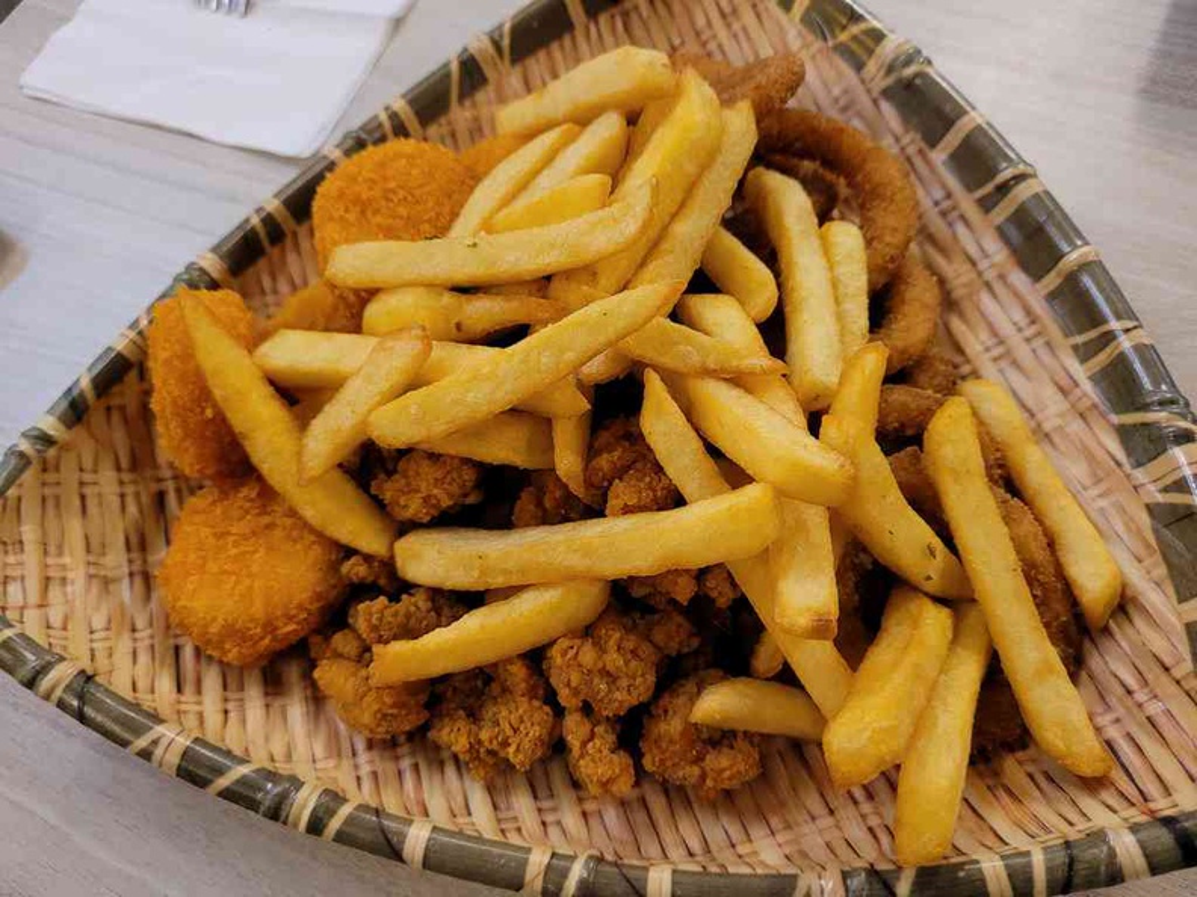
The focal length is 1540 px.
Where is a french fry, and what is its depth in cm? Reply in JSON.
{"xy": [594, 544], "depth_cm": 31.0}
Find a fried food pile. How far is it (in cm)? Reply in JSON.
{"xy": [632, 455], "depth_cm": 32.6}
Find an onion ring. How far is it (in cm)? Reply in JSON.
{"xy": [860, 175], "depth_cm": 38.8}
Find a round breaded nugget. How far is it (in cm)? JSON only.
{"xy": [189, 388], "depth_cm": 35.0}
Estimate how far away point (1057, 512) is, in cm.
33.6
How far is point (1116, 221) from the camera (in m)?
0.427
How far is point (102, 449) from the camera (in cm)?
36.4
